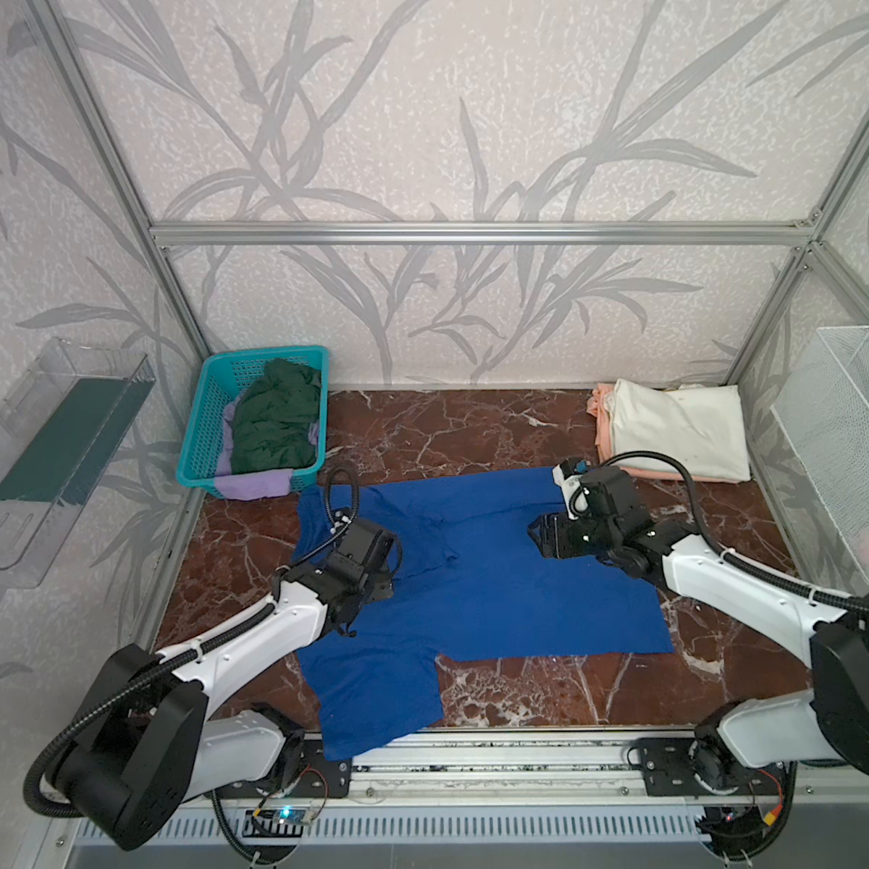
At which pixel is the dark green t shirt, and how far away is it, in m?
(274, 418), 1.087 m
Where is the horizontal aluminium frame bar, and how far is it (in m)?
(757, 233), 0.966 m
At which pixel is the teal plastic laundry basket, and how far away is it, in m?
(221, 375), 1.177 m
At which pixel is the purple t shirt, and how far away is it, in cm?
(247, 486), 94.5 cm
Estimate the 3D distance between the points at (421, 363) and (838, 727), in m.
0.973
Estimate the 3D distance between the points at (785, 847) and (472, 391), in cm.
93.3
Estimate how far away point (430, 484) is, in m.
1.070
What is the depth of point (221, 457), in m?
1.086
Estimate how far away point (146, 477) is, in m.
0.995
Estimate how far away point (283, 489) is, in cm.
95.2
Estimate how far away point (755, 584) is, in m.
0.525
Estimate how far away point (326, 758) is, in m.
0.752
